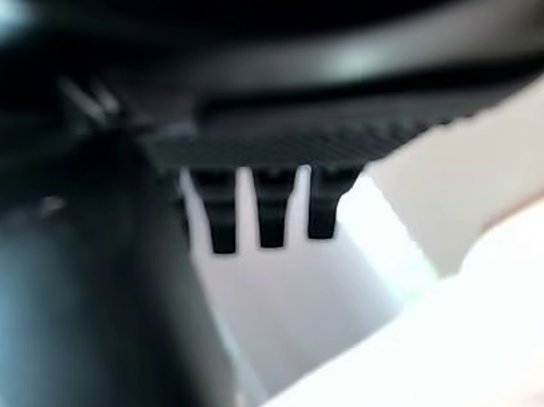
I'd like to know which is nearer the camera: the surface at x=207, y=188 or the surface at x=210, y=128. the surface at x=210, y=128
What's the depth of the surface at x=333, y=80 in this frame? 2.6 inches
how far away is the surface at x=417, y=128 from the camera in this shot 3.1 inches
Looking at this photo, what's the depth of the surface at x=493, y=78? 2.6 inches
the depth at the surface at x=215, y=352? 3.4 inches
